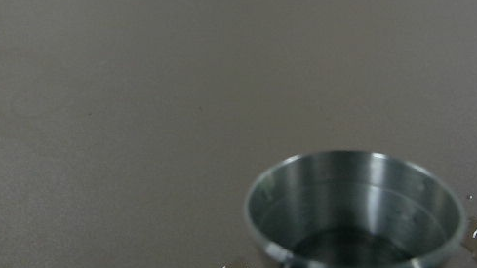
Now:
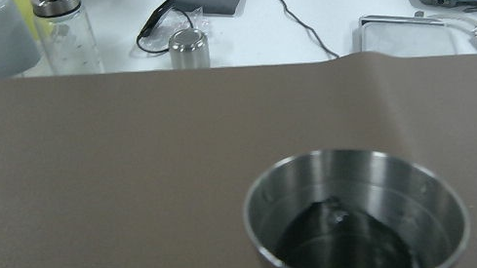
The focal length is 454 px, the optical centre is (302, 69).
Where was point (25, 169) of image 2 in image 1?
[206, 32]
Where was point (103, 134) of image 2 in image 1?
[279, 2]
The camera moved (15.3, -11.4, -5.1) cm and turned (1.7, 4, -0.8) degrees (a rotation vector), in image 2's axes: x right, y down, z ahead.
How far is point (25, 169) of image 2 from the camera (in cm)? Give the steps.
In image 1: (206, 32)
Lens distortion: small
Without the rotation = (206, 32) rotated by (-1.7, -4, 0.8) degrees = (173, 43)
Parallax in x = 173 - 25 = 148 px
Pixels from centre = 173 - 302 = -129 px
Depth = (focal length * move right - pixels from centre * move ahead) / parallax = (454 * 15.3 - (-129) * (-5.1)) / 148 = (6946.2 - 657.9) / 148 = 6288.3 / 148 = 42.5 cm
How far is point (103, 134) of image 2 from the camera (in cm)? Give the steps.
In image 1: (279, 2)
Lens distortion: small
Without the rotation = (279, 2) rotated by (-1.7, -4, 0.8) degrees = (248, 15)
Parallax in x = 248 - 103 = 145 px
Pixels from centre = 248 - 302 = -54 px
Depth = (focal length * move right - pixels from centre * move ahead) / parallax = (454 * 15.3 - (-54) * (-5.1)) / 145 = (6946.2 - 275.4) / 145 = 6670.8 / 145 = 46.0 cm
